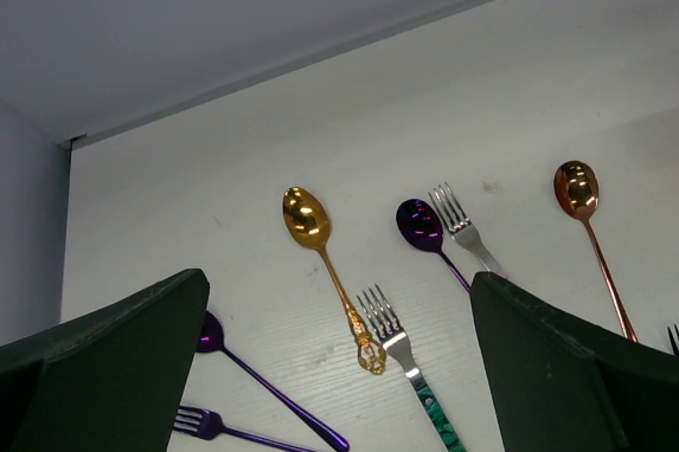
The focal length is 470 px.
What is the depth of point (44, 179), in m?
0.60
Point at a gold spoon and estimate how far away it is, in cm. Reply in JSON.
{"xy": [306, 219], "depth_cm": 46.3}
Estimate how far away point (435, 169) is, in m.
0.49
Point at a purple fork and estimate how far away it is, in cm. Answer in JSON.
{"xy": [203, 424], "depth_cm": 40.8}
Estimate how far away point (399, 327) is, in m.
0.42
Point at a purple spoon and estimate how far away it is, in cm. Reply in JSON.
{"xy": [211, 337], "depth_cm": 43.5}
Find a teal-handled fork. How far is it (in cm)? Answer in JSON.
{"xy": [379, 314], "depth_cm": 42.6}
